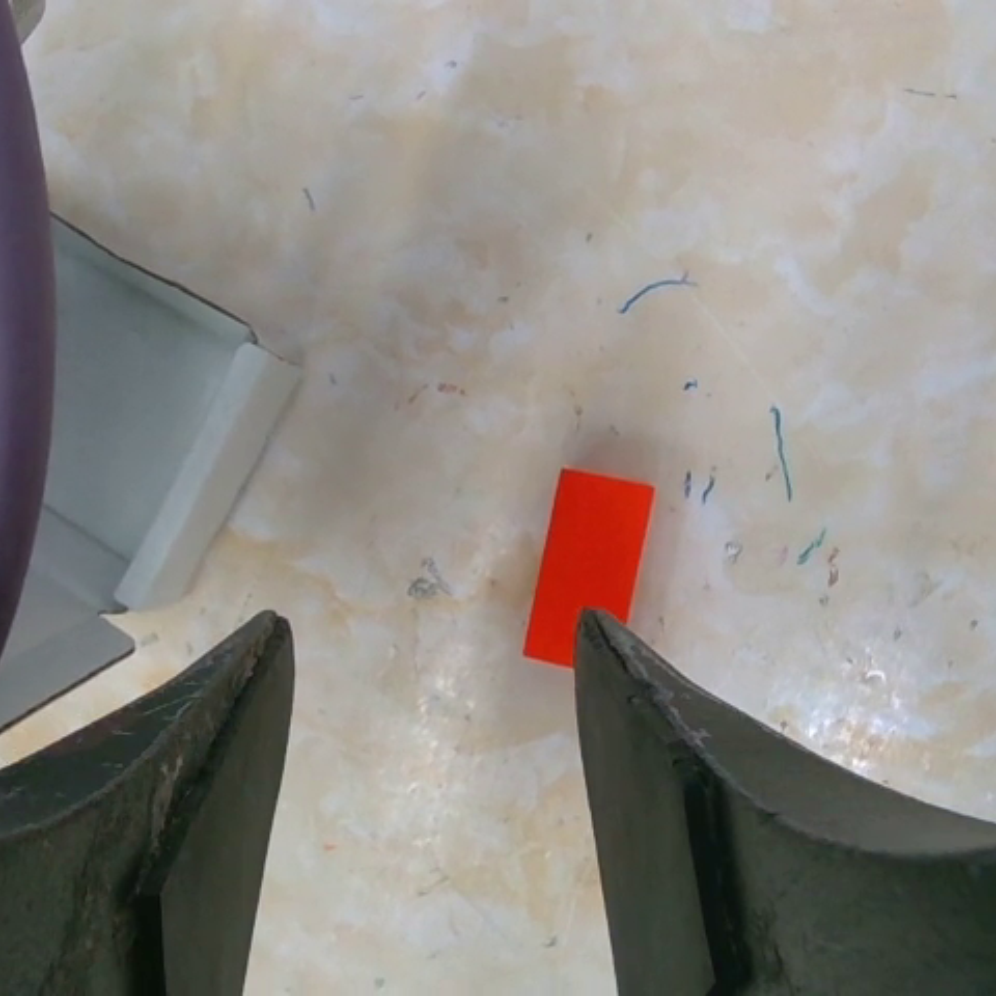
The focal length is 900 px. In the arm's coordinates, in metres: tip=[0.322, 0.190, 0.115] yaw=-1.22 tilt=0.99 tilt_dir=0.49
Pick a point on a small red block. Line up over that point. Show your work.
Small red block: pixel (600, 519)
Spot straight below the gripper: (517, 618)
Offset right in the picture: about 0.023 m
Offset up in the picture: about 0.026 m
Picture right, in the arm's axes = (cos(yaw), sin(yaw)) = (cos(-1.22), sin(-1.22)) = (0.344, -0.939)
Picture up, in the arm's axes = (-sin(yaw), cos(yaw)) = (0.939, 0.344)
Move = offset right * picture right + offset up * picture up = 0.023 * (0.344, -0.939) + 0.026 * (0.939, 0.344) = (0.032, -0.013) m
Goal = tip + move = (0.322, 0.190) + (0.032, -0.013) = (0.354, 0.177) m
Length of the move = sqrt(0.032^2 + (-0.013)^2) = 0.035 m
Lined up already (within 0.02 m)? 0.035 >= 0.02, so no
